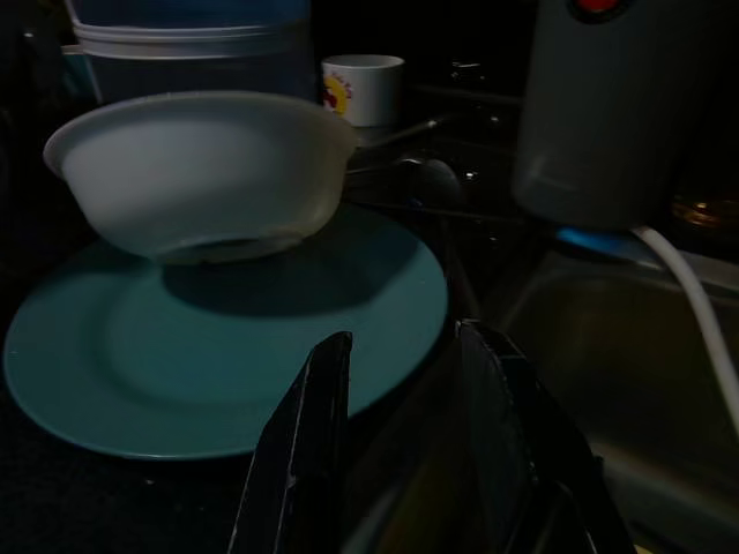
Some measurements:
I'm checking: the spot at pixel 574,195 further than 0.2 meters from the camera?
yes
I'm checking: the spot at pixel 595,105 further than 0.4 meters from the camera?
no
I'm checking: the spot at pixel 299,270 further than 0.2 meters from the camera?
yes
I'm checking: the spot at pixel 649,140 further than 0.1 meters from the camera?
yes
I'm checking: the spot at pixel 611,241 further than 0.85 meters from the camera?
no
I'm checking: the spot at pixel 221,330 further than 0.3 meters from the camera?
no
